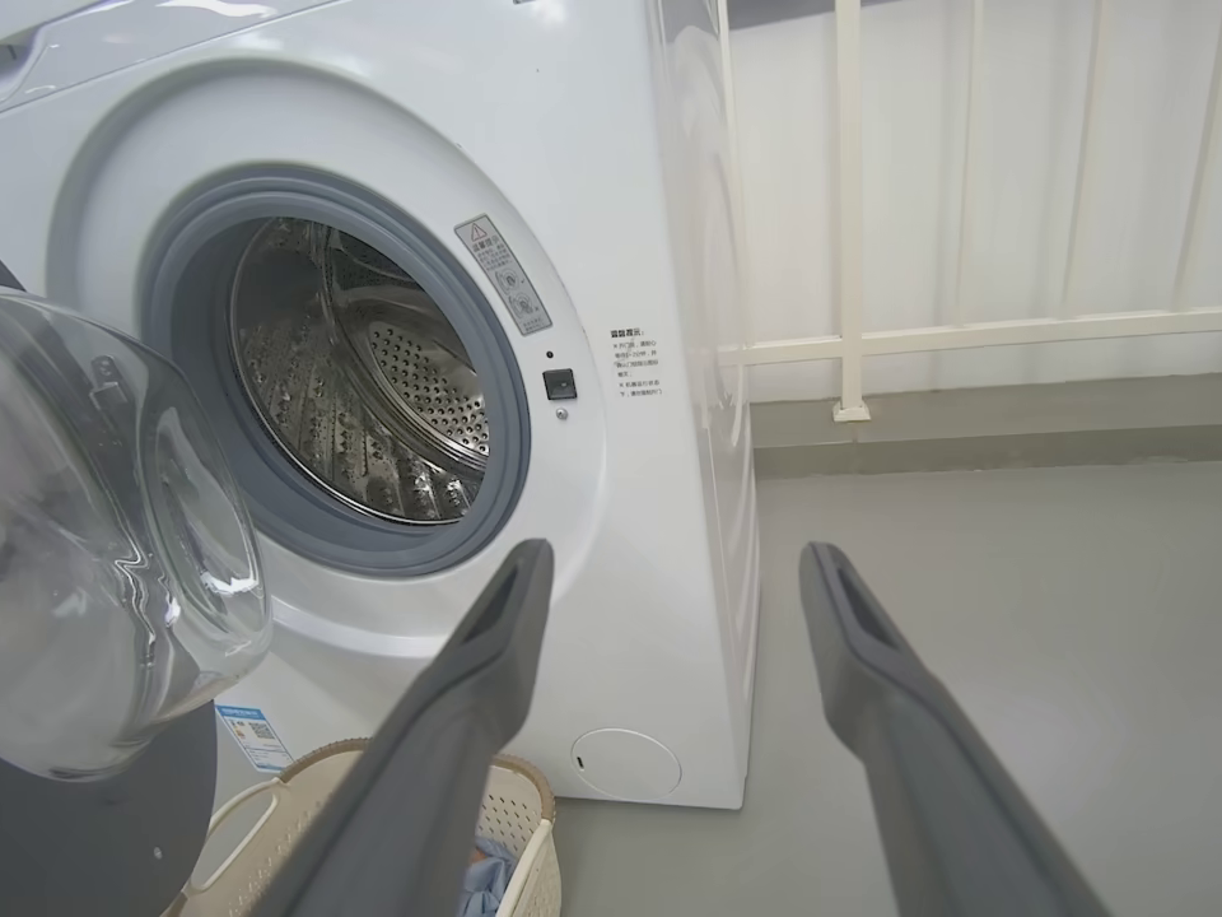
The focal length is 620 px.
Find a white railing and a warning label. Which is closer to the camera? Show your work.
White railing: at (1073, 322), depth: about 107.5 cm
Warning label: at (480, 237), depth: about 39.3 cm
Depths: 39.3 < 107.5
Answer: warning label
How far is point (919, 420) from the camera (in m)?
1.197
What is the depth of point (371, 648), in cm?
56.8
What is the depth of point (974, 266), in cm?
110.3
